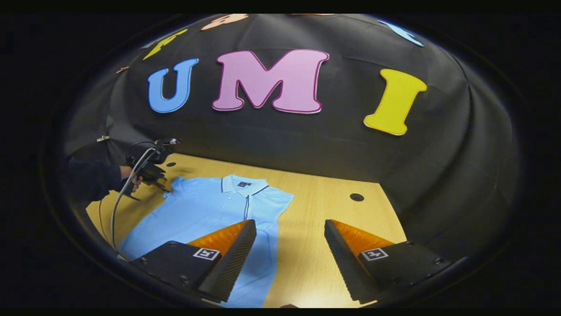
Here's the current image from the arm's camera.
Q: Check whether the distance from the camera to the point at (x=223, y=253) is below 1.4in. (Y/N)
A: N
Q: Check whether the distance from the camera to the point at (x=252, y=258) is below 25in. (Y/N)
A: Y
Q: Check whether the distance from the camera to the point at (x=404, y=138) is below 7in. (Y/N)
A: N
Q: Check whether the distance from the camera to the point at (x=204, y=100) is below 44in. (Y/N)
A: Y
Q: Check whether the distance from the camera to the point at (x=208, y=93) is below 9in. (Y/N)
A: N
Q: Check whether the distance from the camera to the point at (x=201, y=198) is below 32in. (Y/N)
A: Y
